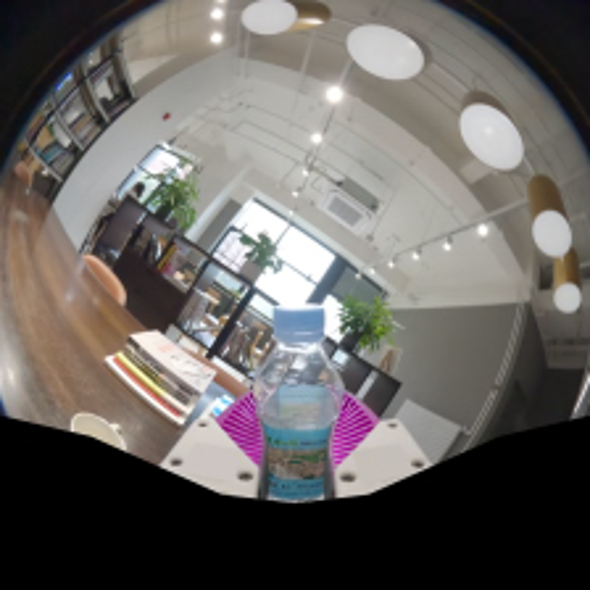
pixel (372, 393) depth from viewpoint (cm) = 207.2
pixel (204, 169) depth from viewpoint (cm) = 552.0
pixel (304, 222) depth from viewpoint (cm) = 642.6
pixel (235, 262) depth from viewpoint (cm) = 631.1
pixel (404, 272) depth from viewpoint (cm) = 603.9
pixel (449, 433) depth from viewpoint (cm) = 219.1
